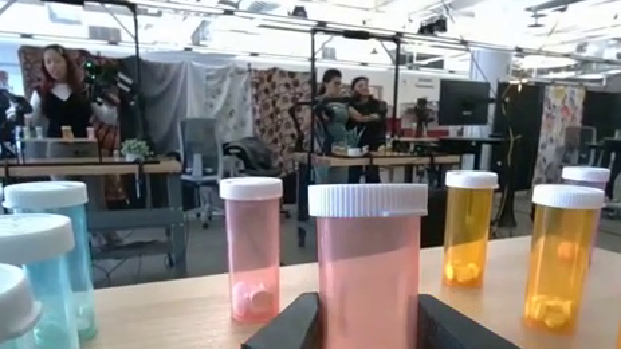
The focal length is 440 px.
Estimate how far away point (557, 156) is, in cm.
467.8
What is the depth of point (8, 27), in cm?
292.2
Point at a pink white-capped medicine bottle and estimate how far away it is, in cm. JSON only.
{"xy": [368, 215], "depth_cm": 9.2}
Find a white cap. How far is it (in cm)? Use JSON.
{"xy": [335, 200], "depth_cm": 9.3}
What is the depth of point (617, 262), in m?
0.282
